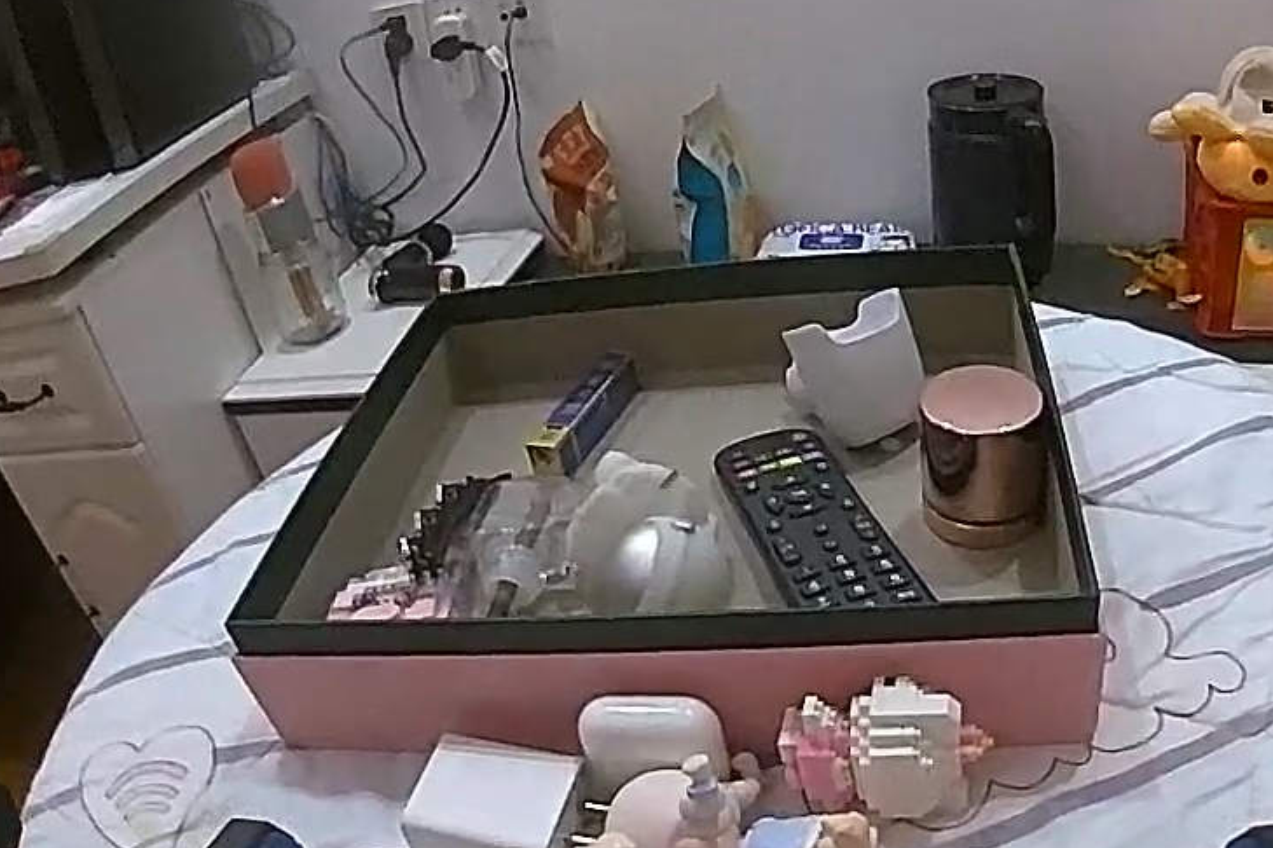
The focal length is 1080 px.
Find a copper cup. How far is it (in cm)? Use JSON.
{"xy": [982, 416], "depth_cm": 36.8}
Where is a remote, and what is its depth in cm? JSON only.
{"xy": [797, 503], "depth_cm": 39.9}
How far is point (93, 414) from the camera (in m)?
1.035
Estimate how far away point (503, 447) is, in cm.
48.7
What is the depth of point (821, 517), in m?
0.391
